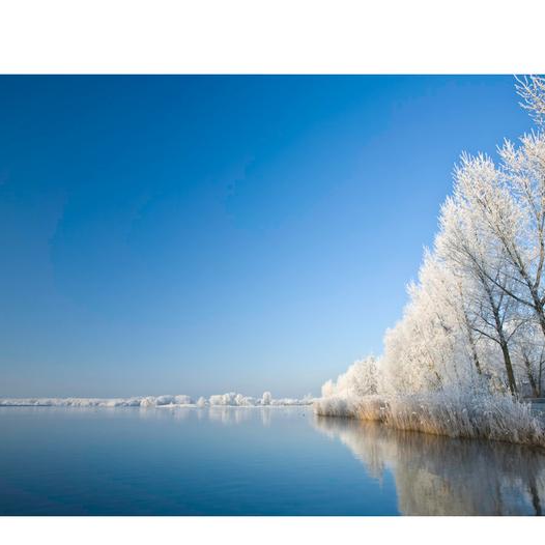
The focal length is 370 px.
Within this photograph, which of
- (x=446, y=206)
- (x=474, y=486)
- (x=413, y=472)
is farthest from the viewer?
(x=446, y=206)

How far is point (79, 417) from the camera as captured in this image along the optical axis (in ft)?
106

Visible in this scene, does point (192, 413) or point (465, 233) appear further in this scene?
point (192, 413)

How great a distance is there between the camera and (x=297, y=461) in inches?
333

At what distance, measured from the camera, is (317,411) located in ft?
101

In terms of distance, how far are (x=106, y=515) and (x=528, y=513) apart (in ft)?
17.2

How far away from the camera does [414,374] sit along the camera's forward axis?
54.7ft

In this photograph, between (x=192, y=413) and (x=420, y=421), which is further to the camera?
(x=192, y=413)

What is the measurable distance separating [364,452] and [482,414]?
11.7 ft

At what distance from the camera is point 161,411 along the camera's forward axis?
168ft

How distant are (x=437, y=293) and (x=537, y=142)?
774 centimetres

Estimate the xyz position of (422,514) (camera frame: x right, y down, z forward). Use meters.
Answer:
(1.82, 2.94, 4.27)

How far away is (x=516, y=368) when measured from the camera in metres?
26.9

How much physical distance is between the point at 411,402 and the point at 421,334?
4.50 meters

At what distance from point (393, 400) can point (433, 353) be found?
2751 millimetres

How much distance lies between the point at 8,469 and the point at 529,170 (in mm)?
14831

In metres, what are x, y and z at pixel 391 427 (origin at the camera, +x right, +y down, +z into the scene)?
(5.03, 6.56, 15.17)

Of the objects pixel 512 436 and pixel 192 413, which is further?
pixel 192 413

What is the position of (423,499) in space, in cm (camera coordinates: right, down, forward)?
(205, 309, 478)

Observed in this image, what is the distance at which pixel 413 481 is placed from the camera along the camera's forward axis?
5.82 m

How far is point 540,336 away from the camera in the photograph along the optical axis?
1777 centimetres

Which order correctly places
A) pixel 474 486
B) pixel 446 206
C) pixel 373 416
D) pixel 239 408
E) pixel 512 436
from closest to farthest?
pixel 474 486, pixel 512 436, pixel 446 206, pixel 373 416, pixel 239 408

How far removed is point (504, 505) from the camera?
431cm
